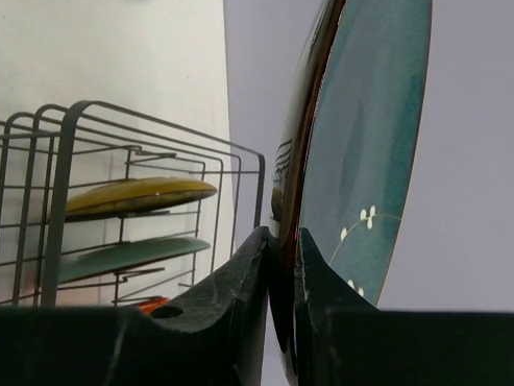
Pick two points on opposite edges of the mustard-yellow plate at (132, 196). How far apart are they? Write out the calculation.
Physical span: about 2.8 cm
Opposite edges: (138, 180), (142, 212)
Apparent span = sqrt((142 - 138)^2 + (212 - 180)^2) = 32 px
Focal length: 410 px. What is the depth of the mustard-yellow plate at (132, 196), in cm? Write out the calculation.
Distance from the camera = focal length * physical span / apparent span = 410 * 2.8 / 32 = 35.9 cm
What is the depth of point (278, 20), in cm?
68.8
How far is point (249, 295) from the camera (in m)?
0.09
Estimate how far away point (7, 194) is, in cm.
32.8
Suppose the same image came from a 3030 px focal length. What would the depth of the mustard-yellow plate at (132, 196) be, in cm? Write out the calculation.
Distance from the camera = focal length * physical span / apparent span = 3030 * 2.8 / 32 = 265.1 cm
